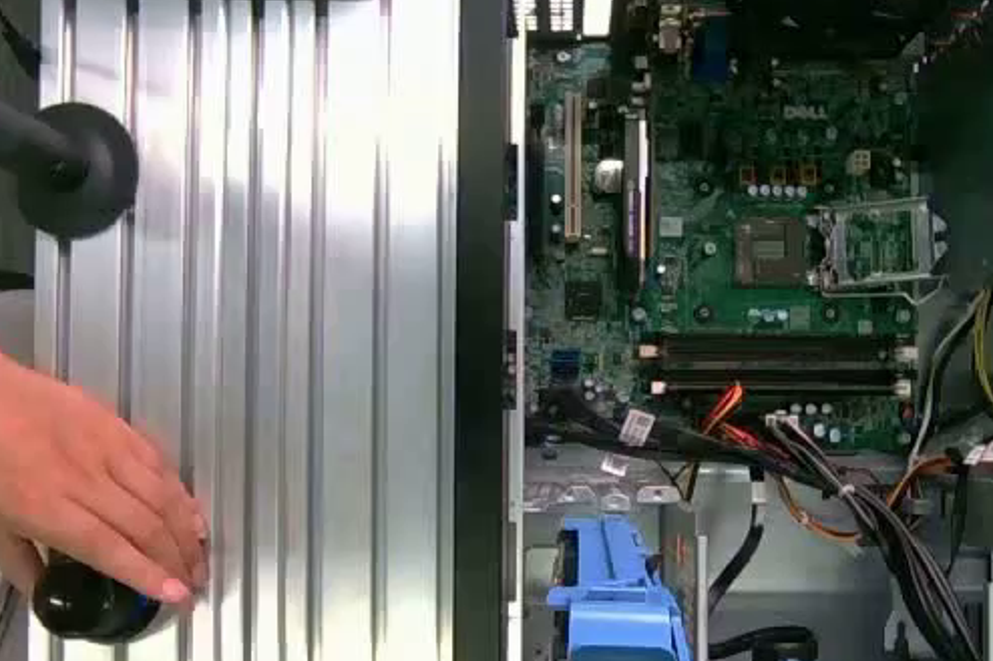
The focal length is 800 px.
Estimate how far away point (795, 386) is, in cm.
45.9
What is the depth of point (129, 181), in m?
0.490
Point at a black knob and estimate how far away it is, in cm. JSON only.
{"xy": [93, 599], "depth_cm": 43.2}
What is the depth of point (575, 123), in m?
0.462
